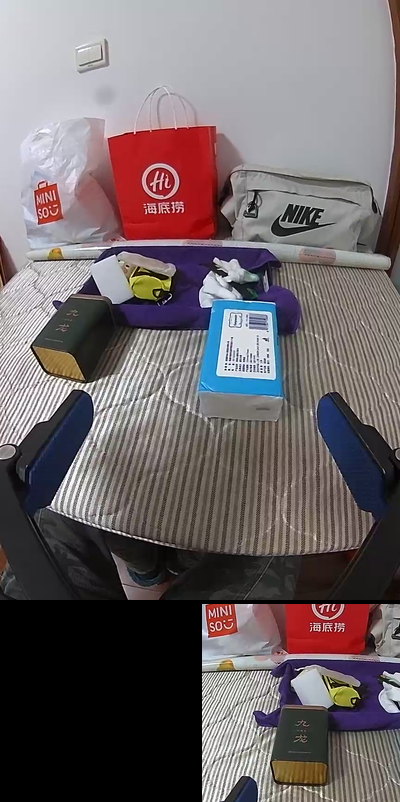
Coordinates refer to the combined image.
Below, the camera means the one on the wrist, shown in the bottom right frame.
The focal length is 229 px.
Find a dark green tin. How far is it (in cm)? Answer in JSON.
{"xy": [300, 745], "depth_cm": 31.8}
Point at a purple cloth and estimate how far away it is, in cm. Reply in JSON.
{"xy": [363, 717], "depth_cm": 41.5}
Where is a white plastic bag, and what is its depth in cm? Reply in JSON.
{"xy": [228, 605], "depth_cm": 46.1}
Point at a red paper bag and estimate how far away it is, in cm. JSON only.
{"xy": [328, 607], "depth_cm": 54.9}
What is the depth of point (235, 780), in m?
0.332
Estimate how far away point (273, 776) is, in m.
0.323
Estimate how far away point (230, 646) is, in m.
0.523
